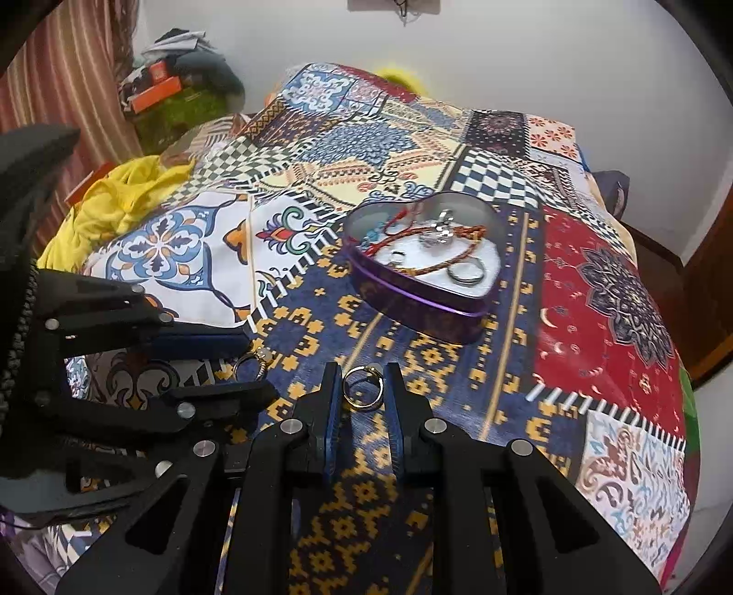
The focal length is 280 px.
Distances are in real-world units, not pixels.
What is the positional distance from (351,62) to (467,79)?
55.1cm

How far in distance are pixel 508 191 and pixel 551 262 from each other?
10.1cm

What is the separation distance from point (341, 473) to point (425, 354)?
7.0cm

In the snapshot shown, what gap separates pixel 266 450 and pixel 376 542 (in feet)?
0.213

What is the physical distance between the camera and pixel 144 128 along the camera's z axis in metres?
1.016

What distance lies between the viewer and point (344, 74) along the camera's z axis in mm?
468

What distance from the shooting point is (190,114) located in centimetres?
108.6

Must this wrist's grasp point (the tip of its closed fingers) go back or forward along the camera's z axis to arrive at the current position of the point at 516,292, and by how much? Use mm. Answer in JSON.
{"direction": "forward", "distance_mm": 28}

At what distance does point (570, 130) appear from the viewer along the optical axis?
17.09 inches

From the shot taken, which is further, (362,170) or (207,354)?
(362,170)

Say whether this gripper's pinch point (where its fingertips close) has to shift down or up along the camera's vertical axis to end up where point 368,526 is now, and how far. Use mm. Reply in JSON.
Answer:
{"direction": "down", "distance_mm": 52}

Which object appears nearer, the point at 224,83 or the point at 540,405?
the point at 540,405

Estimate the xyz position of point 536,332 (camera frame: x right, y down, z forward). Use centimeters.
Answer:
(10.1, 1.7, 13.6)

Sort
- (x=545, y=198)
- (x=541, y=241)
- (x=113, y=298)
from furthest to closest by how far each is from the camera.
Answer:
(x=545, y=198), (x=541, y=241), (x=113, y=298)

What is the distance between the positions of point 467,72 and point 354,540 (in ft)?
4.720

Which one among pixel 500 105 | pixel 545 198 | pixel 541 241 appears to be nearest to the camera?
pixel 541 241

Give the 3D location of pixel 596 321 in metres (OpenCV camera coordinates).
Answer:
(0.152, 0.012, 0.132)

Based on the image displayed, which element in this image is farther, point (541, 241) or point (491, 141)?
point (491, 141)

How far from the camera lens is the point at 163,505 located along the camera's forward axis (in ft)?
0.142

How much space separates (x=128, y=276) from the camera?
0.468 ft

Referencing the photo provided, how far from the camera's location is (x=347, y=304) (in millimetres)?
164

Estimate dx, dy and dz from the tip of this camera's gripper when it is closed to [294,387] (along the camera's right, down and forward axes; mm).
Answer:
(-32, 5, 2)

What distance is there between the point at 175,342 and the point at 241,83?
1.783 m

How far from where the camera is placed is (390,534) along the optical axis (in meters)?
0.083

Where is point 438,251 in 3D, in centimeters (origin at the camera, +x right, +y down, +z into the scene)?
(4.7, -3.0, 16.0)

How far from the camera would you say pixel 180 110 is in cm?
101.8

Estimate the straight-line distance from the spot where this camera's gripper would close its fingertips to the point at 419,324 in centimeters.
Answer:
4.2
